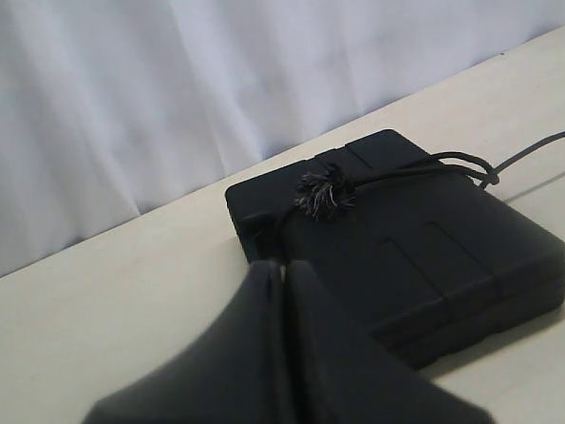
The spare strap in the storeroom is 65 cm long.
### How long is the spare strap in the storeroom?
The spare strap in the storeroom is 65 cm long.

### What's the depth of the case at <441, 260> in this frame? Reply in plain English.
35.6 centimetres from the camera.

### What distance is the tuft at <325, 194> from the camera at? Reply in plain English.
That's 42.9 centimetres.

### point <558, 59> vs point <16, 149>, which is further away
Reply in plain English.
The more distant is point <558, 59>.

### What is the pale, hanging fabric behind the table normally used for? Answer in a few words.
Screening off an area

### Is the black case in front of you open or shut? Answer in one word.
Shut

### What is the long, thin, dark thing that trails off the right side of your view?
It is a dark cord.

